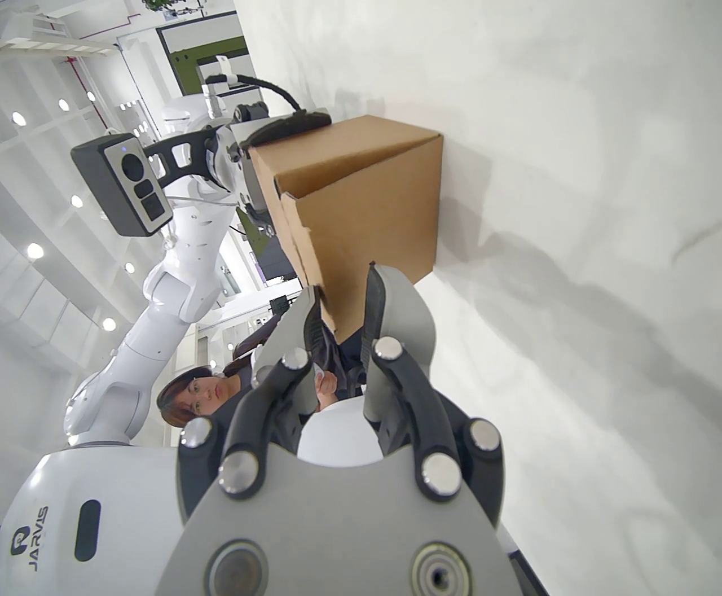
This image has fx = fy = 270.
depth at the carton at (366,192): 10.7 cm
the point at (334,284) depth (from camera): 11.8 cm
distance camera to the point at (554,528): 14.7 cm
the point at (444,439) distance from viewpoint: 6.1 cm
